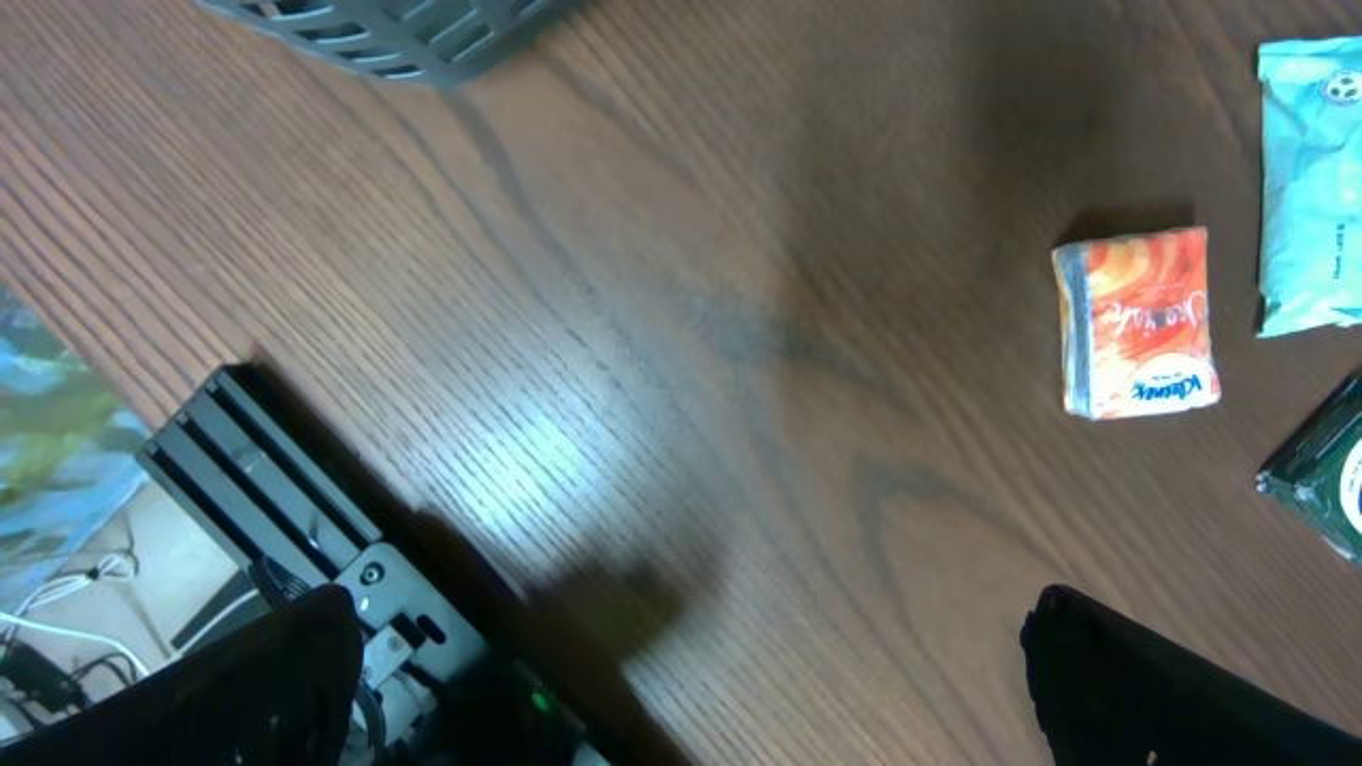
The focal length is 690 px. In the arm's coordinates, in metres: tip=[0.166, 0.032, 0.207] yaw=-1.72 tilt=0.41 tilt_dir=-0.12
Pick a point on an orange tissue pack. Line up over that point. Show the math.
Orange tissue pack: at (1133, 279)
Spot straight below the gripper: (689, 434)
Gap right in the image ≈ 0.175 m
Gap up in the image ≈ 0.068 m
Image right, in the arm's axes = (cos(yaw), sin(yaw)) = (cos(-1.72), sin(-1.72)) = (-0.149, -0.989)
Image up, in the arm's axes = (-sin(yaw), cos(yaw)) = (0.989, -0.149)
Move = gap right × image right + gap up × image up = 0.175 × (-0.149, -0.989) + 0.068 × (0.989, -0.149) = (0.041, -0.183) m
Target = tip + move = (0.166, 0.032) + (0.041, -0.183) = (0.207, -0.151) m
Length of the move = √(0.041² + (-0.183)²) = 0.188 m
Lined up before the move (within 0.02 m)? 0.188 ≥ 0.02, so no
